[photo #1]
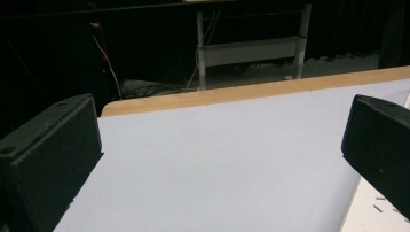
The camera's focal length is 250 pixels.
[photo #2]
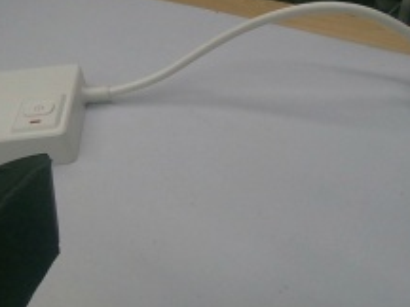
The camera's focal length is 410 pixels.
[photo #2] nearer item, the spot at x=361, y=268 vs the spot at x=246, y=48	spot at x=361, y=268
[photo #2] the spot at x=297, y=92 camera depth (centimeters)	31
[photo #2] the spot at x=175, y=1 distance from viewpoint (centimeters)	49
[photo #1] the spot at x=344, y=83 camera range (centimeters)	53
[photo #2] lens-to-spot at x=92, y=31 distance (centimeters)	41
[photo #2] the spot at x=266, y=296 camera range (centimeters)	19
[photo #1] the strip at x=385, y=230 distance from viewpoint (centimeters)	21
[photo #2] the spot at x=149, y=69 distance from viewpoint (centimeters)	35
